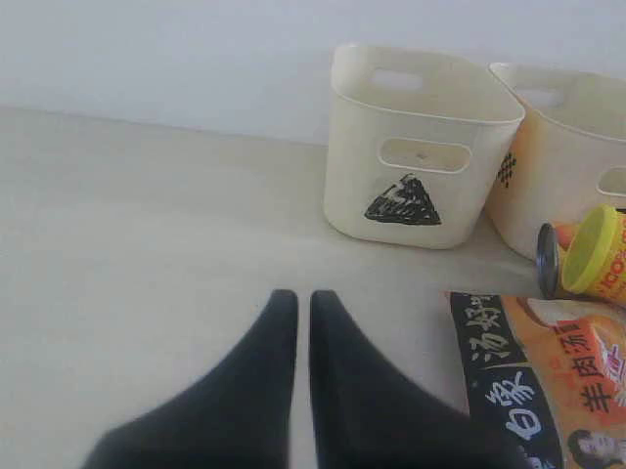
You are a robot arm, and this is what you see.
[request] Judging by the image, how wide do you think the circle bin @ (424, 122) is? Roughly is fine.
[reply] 150 millimetres, roughly.
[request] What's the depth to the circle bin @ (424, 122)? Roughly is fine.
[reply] The circle bin @ (424, 122) sits about 395 millimetres away.
